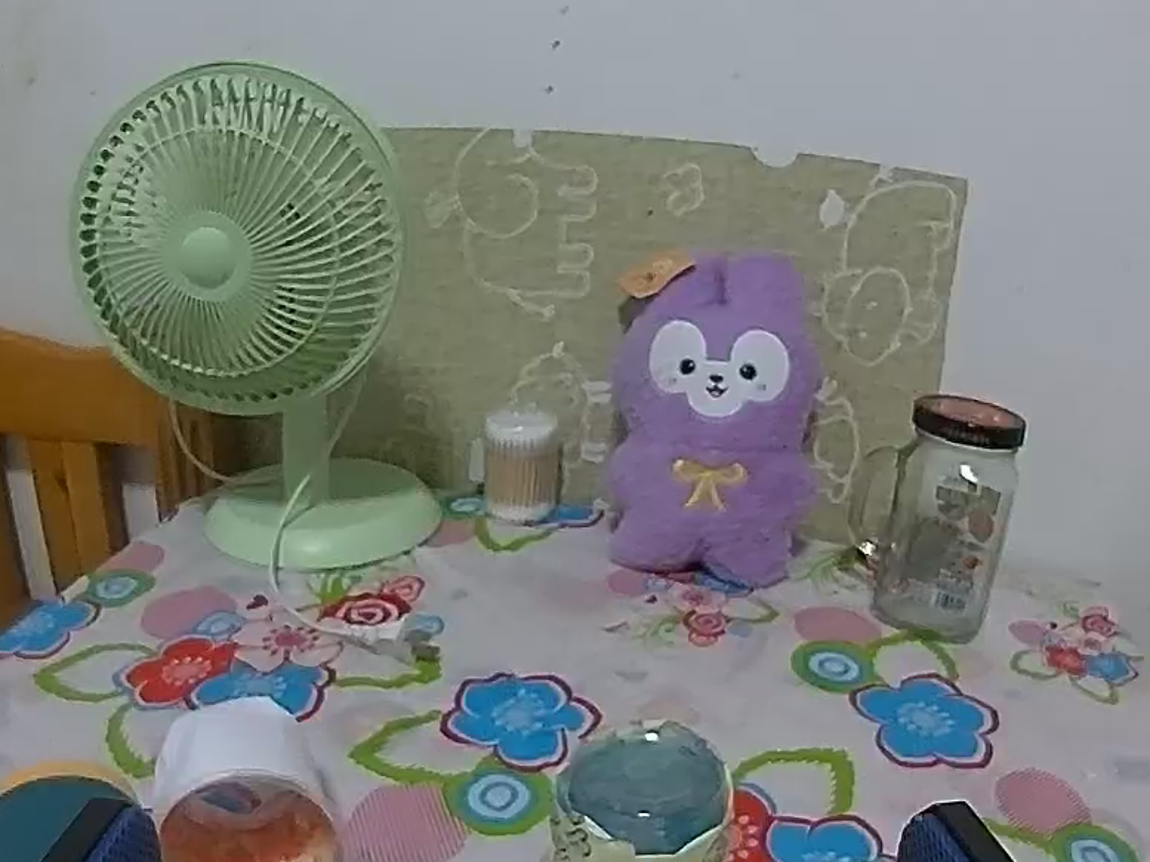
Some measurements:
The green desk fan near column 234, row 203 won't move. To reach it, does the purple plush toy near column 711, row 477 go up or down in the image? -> up
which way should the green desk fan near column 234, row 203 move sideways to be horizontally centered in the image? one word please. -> right
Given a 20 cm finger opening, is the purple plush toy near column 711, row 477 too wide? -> nope
